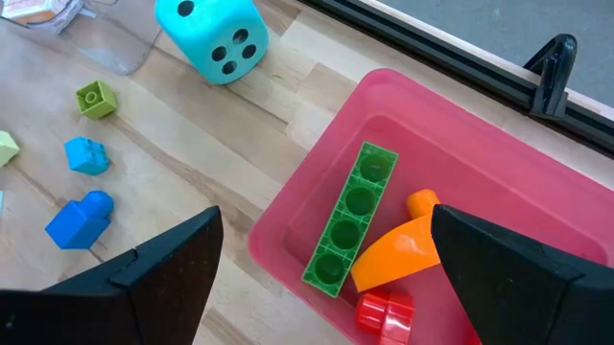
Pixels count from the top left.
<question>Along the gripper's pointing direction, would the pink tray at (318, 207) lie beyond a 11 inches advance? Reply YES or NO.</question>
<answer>NO</answer>
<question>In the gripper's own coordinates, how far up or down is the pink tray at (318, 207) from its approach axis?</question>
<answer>down by 3.3 inches</answer>
